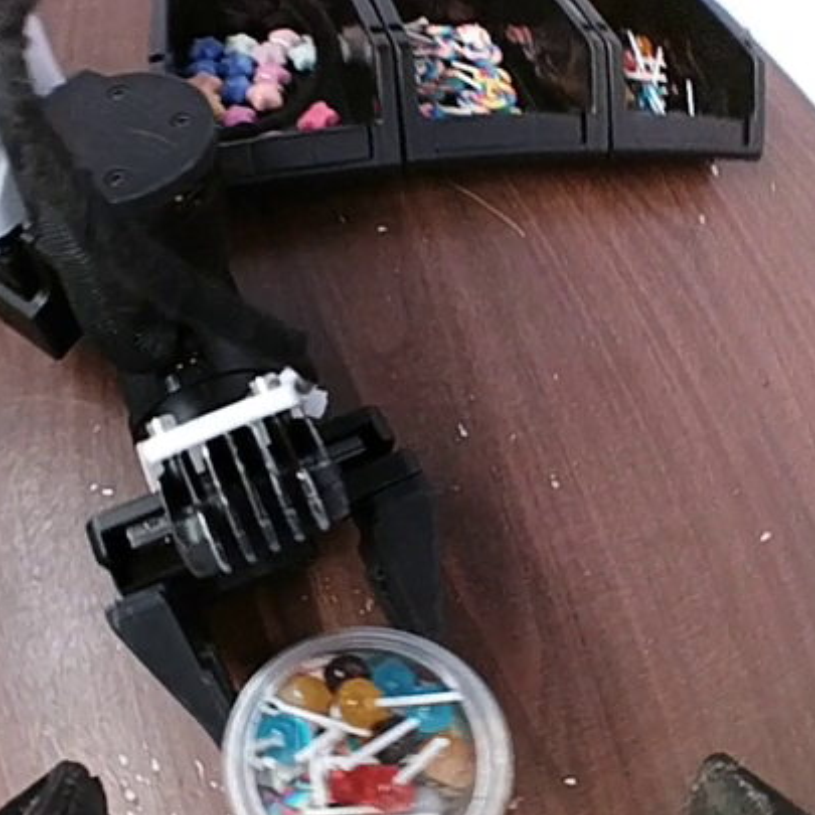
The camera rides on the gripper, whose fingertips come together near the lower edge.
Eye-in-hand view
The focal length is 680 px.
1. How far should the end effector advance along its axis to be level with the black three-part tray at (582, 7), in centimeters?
34.1 centimeters.
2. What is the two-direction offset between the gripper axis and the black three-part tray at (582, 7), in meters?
Right 0.112 meters, then up 0.188 meters.
